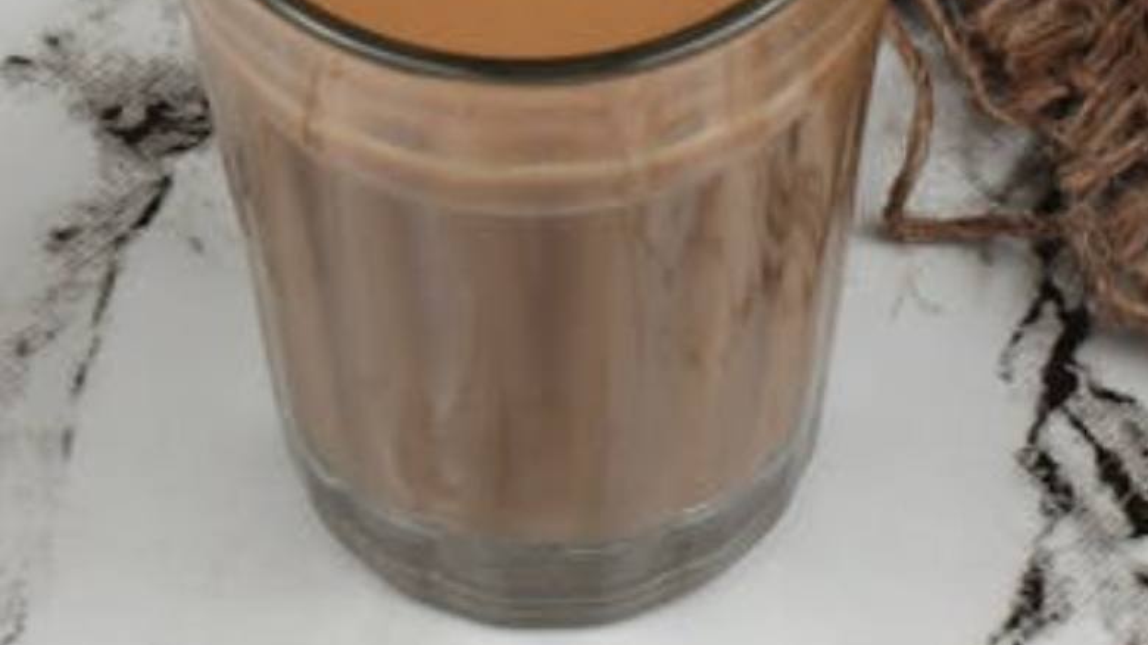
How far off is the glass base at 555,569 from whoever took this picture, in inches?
28.7 in
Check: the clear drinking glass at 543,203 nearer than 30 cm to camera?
no
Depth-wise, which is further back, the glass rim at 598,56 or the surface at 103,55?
the surface at 103,55
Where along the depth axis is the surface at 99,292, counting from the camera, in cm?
75.9 cm
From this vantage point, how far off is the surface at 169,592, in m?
0.741 m
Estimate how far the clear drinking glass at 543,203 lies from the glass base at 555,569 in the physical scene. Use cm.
7.7 cm
